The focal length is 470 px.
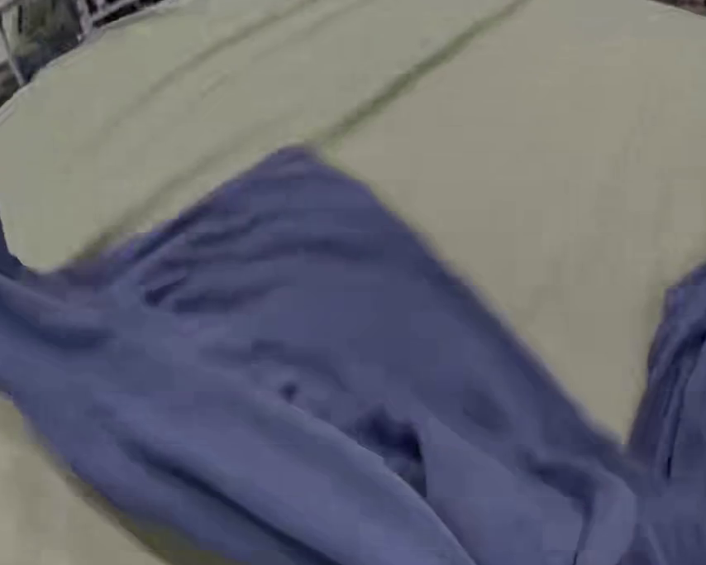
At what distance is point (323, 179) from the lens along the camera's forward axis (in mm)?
314

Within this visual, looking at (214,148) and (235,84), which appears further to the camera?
(235,84)

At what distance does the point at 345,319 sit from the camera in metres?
0.173

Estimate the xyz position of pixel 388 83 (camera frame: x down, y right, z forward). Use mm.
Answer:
(-187, 22, 430)

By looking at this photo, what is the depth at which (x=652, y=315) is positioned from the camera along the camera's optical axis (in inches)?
8.20

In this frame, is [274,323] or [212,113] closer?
[274,323]

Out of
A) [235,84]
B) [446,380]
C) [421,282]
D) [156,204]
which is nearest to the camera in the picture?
[446,380]

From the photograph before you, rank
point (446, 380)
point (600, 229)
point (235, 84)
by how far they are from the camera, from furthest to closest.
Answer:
point (235, 84) → point (600, 229) → point (446, 380)

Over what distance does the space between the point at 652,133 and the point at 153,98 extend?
1.751 ft

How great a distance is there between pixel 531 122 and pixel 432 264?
8.91 inches

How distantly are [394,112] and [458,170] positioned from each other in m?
0.105

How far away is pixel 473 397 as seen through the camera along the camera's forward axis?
142 millimetres

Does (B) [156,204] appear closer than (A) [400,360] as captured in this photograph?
No

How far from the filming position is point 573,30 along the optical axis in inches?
20.80

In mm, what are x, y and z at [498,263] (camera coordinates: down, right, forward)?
(-12, 78, 249)

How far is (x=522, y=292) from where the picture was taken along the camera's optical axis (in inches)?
9.16

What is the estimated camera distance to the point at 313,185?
310 mm

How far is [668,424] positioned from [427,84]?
0.361 metres

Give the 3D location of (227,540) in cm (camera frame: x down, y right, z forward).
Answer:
(9.6, -5.6, 16.7)

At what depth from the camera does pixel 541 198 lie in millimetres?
284

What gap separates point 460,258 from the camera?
0.841 feet

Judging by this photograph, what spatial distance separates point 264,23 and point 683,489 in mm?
761

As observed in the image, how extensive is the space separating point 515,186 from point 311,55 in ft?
1.106
